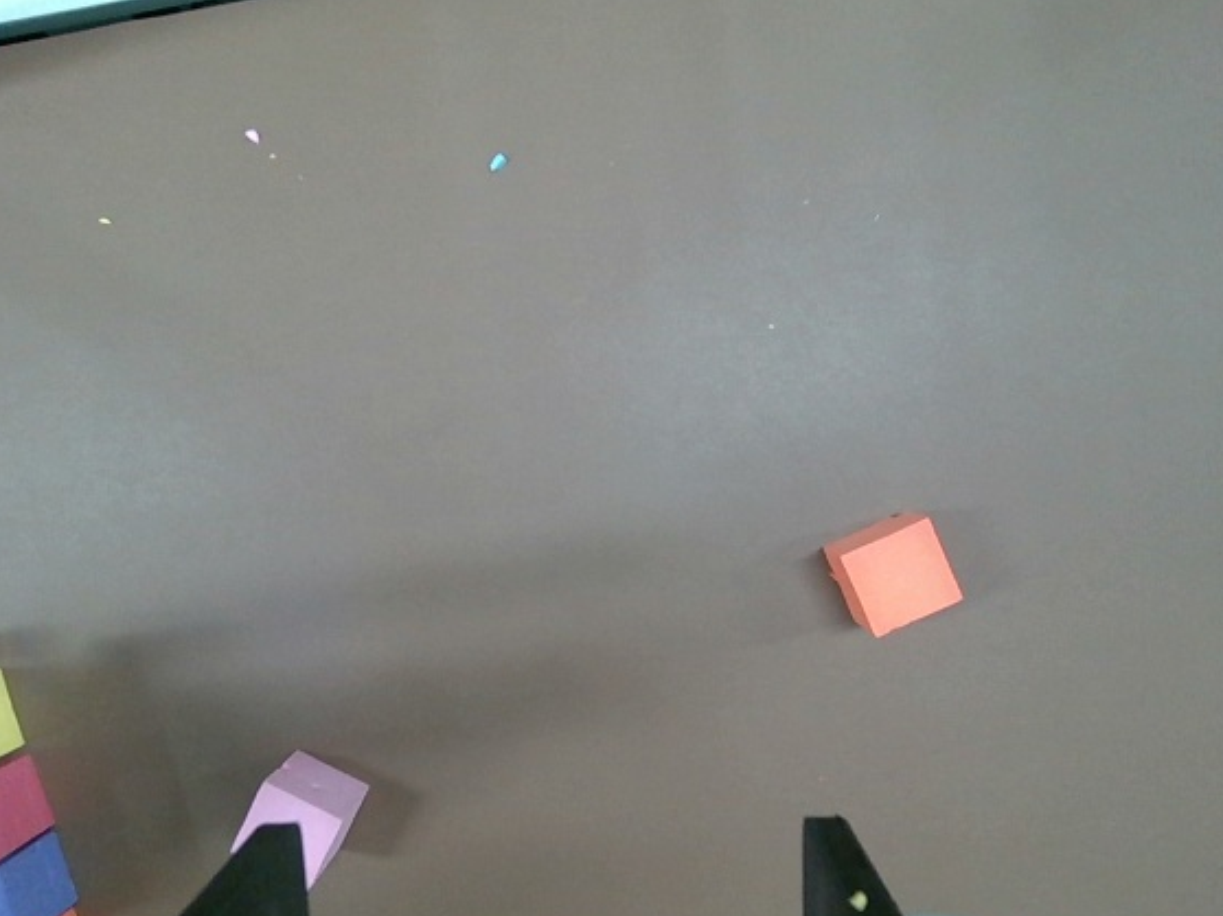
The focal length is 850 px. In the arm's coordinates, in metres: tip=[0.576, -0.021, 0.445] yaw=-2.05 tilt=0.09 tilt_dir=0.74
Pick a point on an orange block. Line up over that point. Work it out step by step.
Orange block: at (893, 573)
Going straight down, the gripper lands at: (642, 551)
Gap right in the picture ≈ 0.163 m
Gap up in the picture ≈ -0.006 m
Picture right, in the arm's axes = (cos(yaw), sin(yaw)) = (cos(-2.05), sin(-2.05)) = (-0.461, -0.887)
Picture up, in the arm's axes = (-sin(yaw), cos(yaw)) = (0.887, -0.461)
Move = gap right × picture right + gap up × picture up = 0.163 × (-0.461, -0.887) + (-0.006) × (0.887, -0.461) = (-0.080, -0.142) m
Target = tip + move = (0.576, -0.021) + (-0.080, -0.142) = (0.496, -0.163) m
Length of the move = √((-0.080)² + (-0.142)²) = 0.163 m
Already lined up (within 0.02 m)? 0.163 ≥ 0.02, so no
